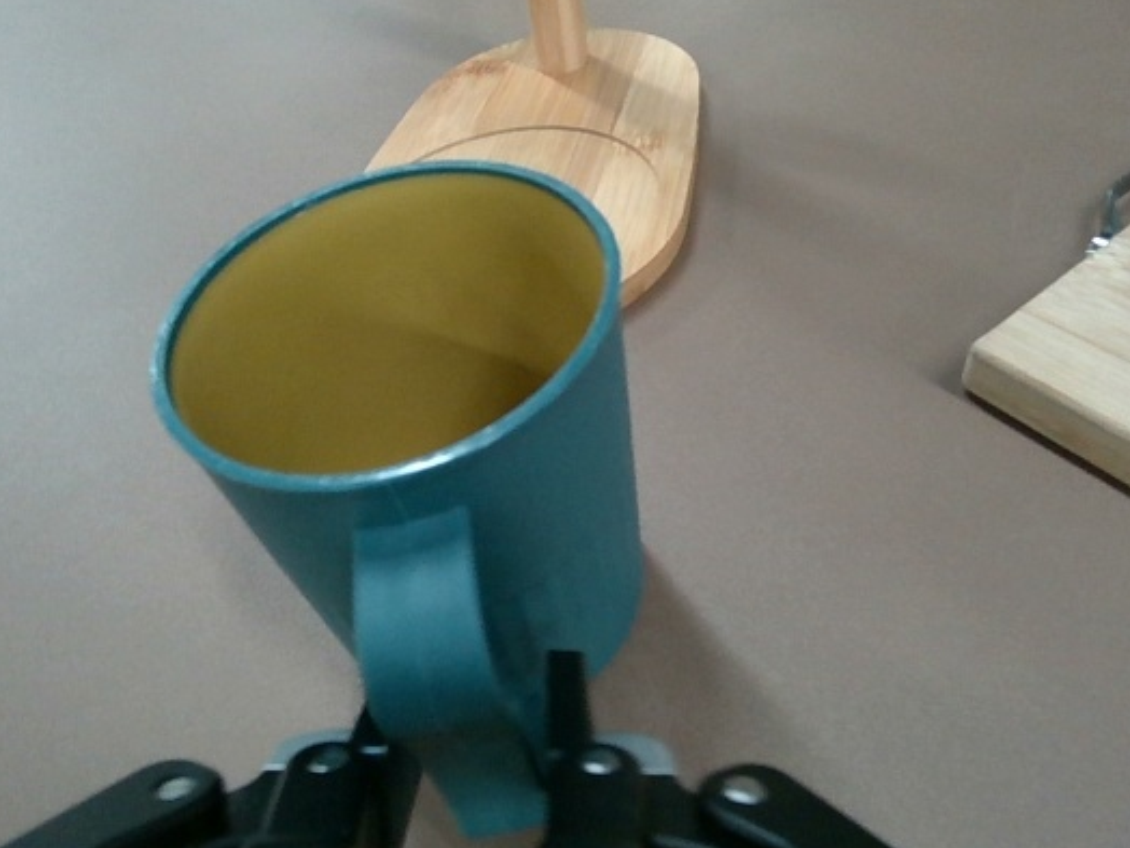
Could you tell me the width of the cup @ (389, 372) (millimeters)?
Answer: 67 mm.
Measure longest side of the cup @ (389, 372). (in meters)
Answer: 0.116 m.
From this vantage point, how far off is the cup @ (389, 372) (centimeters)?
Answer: 19.1 cm.
